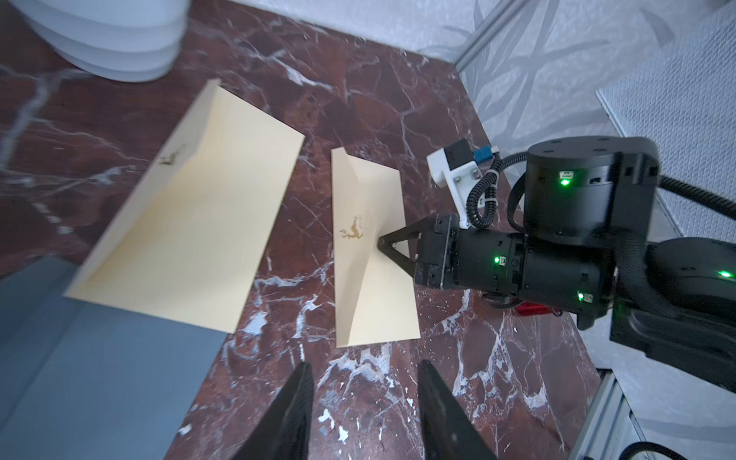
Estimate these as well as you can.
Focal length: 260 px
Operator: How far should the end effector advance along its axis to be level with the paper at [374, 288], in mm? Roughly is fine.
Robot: 179 millimetres in the pointing direction.
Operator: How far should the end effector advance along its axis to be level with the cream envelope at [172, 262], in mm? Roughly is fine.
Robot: 114 millimetres in the pointing direction.
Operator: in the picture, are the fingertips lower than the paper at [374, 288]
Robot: Yes.
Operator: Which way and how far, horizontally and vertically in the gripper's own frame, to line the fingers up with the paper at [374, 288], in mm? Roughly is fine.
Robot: To center the paper at [374, 288] on the tool axis, the gripper moves 9 millimetres right and 108 millimetres down.
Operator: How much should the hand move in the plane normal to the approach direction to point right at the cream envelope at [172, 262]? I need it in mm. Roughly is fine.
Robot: The gripper should go 158 millimetres left and 30 millimetres down.
